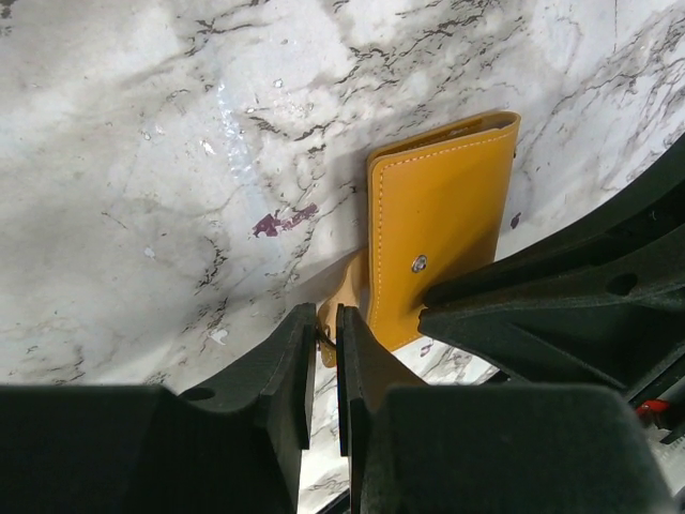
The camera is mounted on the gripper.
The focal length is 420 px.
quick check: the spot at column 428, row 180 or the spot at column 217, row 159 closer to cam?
the spot at column 217, row 159
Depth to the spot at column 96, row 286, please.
12.4 centimetres
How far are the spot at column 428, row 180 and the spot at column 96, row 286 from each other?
11.6 centimetres
